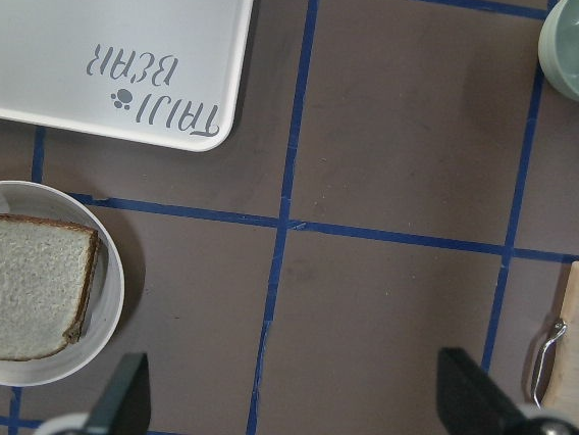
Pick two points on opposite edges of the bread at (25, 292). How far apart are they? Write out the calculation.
True size: about 13.8 cm
Edge pixels: (17, 359), (34, 217)
Size in pixels = sqrt((34 - 17)^2 + (359 - 217)^2) = 143 px
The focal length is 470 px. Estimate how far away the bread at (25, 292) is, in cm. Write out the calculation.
Distance from the camera = focal length * true size / size in pixels = 470 * 13.8 / 143 = 45.4 cm
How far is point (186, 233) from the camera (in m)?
0.473
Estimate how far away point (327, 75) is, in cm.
46.3
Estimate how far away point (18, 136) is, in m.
0.456
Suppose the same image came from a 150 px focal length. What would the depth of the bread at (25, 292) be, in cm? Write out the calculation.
Distance from the camera = focal length * true size / size in pixels = 150 * 13.8 / 143 = 14.5 cm
